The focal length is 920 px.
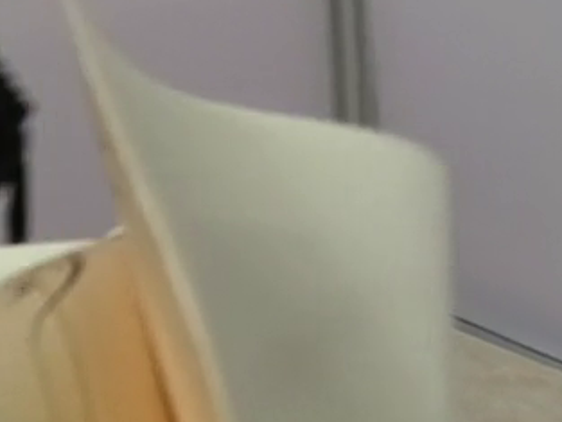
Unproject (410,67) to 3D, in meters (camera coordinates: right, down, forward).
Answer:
(0.119, -0.133, 0.841)

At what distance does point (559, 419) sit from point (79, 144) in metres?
0.434

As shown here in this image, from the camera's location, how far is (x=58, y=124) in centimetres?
69.2

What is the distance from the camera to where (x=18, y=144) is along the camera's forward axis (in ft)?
0.676

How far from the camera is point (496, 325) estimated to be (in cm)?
85.4

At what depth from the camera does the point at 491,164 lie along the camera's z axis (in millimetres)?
803

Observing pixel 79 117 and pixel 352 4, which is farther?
pixel 352 4

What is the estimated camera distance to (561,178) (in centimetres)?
75.1

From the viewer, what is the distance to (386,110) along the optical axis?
0.880 meters

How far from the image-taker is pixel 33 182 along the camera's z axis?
68.7cm

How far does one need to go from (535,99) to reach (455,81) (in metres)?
0.085

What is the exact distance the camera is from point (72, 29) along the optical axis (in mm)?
682

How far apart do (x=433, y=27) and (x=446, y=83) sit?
0.051m

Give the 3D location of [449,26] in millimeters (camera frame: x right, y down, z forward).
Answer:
(147, -162, 791)

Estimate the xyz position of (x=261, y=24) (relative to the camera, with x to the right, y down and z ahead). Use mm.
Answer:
(-17, -167, 815)

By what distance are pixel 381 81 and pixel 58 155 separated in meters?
0.330

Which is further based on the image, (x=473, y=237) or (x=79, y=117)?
(x=473, y=237)

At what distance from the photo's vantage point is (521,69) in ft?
2.453

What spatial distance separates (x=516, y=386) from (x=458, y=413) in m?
0.061

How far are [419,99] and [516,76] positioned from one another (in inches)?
4.43
